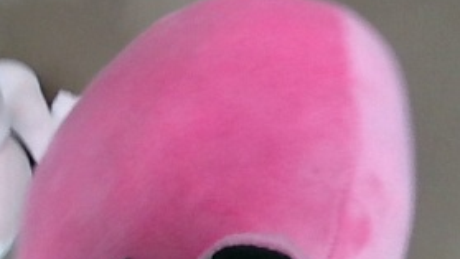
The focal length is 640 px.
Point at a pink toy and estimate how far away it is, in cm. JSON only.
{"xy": [220, 198], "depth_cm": 16.1}
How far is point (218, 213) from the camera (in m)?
0.160
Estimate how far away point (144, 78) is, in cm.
18.4
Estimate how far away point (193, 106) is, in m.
0.171
